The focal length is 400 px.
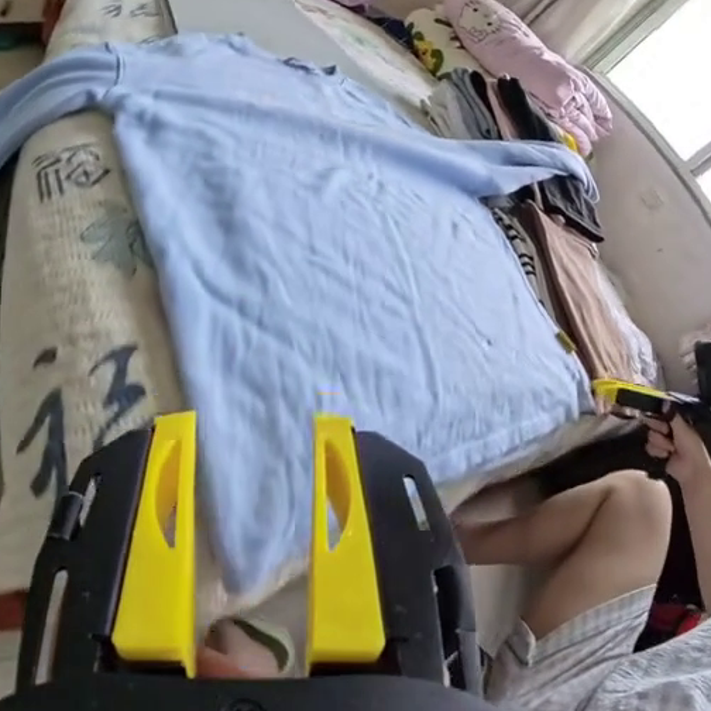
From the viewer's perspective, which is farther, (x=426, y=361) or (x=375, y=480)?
(x=426, y=361)

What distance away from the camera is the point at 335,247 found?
0.32 metres

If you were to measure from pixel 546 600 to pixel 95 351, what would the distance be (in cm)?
58.8

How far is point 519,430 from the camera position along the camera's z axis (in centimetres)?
39.0

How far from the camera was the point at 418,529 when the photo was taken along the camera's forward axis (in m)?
0.08

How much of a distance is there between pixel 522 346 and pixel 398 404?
256 mm

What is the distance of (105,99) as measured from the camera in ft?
0.91

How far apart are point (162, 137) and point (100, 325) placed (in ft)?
0.66

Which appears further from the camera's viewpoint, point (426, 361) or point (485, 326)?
point (485, 326)

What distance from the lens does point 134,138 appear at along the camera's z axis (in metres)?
0.27

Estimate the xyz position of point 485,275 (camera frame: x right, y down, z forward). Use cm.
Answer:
(16.5, -10.0, 49.1)

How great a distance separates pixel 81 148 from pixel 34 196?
0.202ft

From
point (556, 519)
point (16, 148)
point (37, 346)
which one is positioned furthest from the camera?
point (556, 519)

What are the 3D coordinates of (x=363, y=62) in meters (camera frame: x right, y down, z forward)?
(0.061, -0.728, 0.860)

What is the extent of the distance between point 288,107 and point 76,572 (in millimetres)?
509

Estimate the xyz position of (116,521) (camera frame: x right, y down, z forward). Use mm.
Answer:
(-50, 35, 68)

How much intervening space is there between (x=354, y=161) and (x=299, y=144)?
0.247ft

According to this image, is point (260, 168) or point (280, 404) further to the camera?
point (260, 168)

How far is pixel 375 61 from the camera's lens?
0.96 meters

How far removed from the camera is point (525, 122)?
2.447 ft

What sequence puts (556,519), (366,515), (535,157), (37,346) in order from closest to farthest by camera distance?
(366,515)
(37,346)
(556,519)
(535,157)

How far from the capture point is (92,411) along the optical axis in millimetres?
166

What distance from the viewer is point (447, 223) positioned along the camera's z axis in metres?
0.50
